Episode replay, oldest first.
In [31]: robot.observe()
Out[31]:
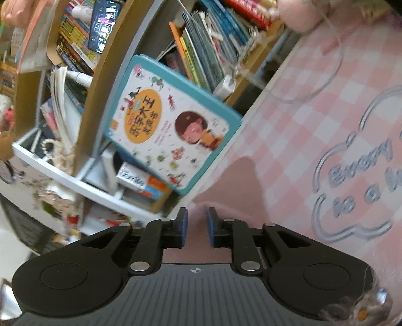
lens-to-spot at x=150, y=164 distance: 47.2 cm
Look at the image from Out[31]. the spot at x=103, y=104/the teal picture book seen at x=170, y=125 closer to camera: the teal picture book seen at x=170, y=125
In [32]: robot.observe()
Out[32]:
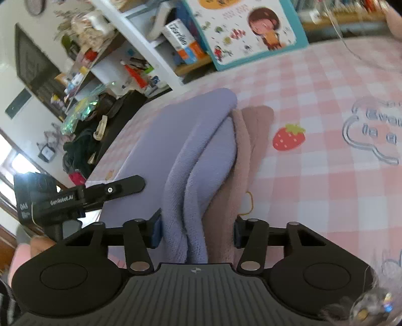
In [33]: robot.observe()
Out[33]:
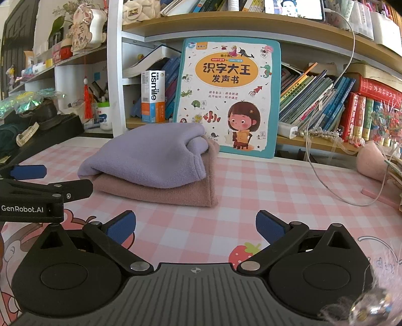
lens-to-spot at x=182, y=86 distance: 42.4 cm
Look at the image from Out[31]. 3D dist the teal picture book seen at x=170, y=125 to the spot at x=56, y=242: 141.8 cm
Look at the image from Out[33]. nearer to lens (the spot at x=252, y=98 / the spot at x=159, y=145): the spot at x=159, y=145
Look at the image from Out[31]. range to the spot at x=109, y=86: 43.8 cm
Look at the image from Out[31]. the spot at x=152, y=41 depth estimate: 44.4 cm
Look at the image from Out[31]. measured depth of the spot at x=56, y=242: 108.7 cm
